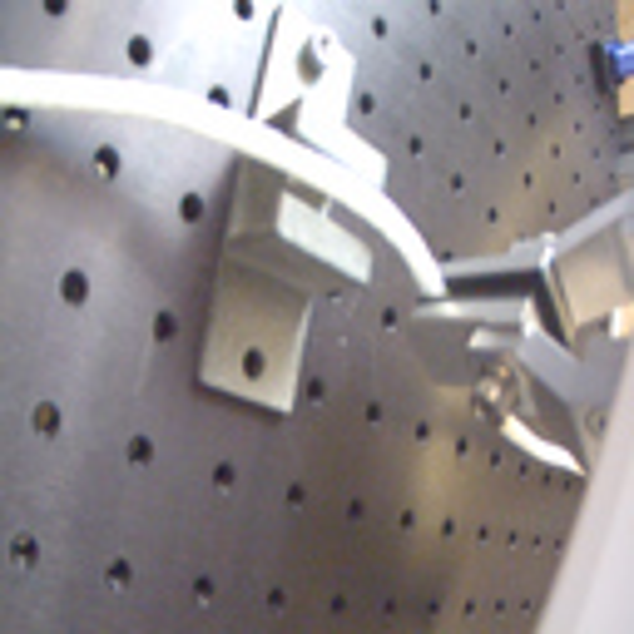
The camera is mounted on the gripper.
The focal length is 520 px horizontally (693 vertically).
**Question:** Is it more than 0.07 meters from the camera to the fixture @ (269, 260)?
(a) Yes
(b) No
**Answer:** a

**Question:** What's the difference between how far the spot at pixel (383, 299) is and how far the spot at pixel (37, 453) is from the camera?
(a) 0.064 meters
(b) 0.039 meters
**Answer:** a

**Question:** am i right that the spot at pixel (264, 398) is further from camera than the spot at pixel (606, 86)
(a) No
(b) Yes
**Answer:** a

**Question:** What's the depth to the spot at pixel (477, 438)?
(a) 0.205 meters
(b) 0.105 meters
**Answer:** a

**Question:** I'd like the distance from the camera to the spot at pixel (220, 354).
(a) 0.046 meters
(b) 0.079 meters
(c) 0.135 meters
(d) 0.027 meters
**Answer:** c

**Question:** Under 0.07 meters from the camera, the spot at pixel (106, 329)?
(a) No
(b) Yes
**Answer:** a

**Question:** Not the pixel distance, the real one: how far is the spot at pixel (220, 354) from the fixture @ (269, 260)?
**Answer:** 0.023 meters

